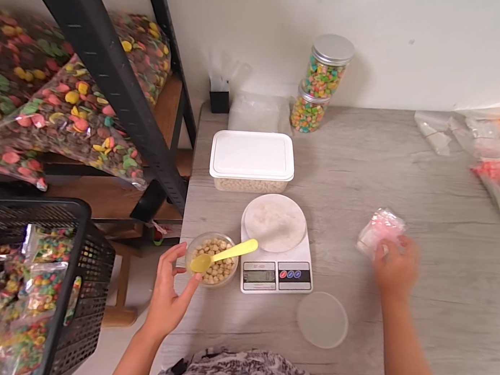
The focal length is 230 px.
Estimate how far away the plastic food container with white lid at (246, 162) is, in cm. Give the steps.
Opposite edges: (209, 162), (294, 162)
Actual size across the view: about 20.8 cm
Apparent size = 294 - 209 = 85 px
Depth = focal length * actual size / apparent size = 230 * 20.8 / 85 = 56.3 cm
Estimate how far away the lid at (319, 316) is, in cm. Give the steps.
Opposite edges: (322, 291), (322, 348)
Actual size across the view: about 11.3 cm
Apparent size = 348 - 291 = 57 px
Depth = focal length * actual size / apparent size = 230 * 11.3 / 57 = 45.6 cm
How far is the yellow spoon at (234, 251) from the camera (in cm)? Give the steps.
Opposite edges: (189, 269), (256, 240)
Actual size across the view: about 13.6 cm
Apparent size = sqrt((256 - 189)^2 + (269 - 240)^2) = 73 px
Depth = focal length * actual size / apparent size = 230 * 13.6 / 73 = 42.8 cm
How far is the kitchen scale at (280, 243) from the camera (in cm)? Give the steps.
Opposite edges: (276, 193), (276, 293)
Actual size across the view: about 21.9 cm
Apparent size = 293 - 193 = 100 px
Depth = focal length * actual size / apparent size = 230 * 21.9 / 100 = 50.4 cm
